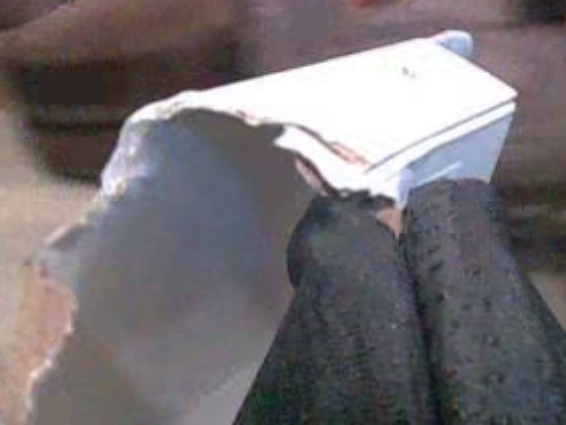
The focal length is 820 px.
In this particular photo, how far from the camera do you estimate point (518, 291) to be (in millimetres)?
71

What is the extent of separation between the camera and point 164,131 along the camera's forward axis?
109 mm

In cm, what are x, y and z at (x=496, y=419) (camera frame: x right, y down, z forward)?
(1.6, 1.5, 6.0)

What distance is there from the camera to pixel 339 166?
100 millimetres

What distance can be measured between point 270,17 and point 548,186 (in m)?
0.402

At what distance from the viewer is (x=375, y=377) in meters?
0.063

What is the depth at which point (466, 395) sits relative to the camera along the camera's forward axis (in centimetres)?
6.2

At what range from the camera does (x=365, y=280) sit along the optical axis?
0.240 ft

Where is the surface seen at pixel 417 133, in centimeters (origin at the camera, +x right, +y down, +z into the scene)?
(1.8, -1.1, 10.9)

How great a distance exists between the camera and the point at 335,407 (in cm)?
6.2

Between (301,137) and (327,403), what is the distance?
0.050 meters

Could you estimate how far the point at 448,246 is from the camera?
7.8cm

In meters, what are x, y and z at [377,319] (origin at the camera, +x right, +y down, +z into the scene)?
(0.008, 0.009, 0.068)

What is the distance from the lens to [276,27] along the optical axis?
1.012m
